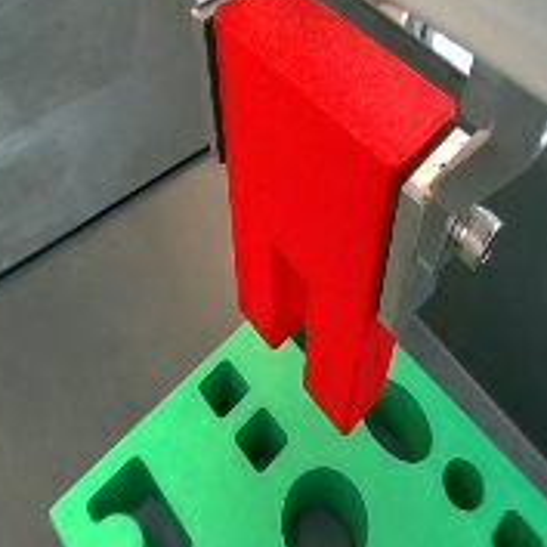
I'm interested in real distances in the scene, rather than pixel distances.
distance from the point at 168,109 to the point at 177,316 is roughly 18.0 centimeters
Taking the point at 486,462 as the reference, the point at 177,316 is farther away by 11.6 centimeters.
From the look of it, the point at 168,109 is 50.9 centimeters from the camera.
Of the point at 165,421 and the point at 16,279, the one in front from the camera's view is the point at 165,421.
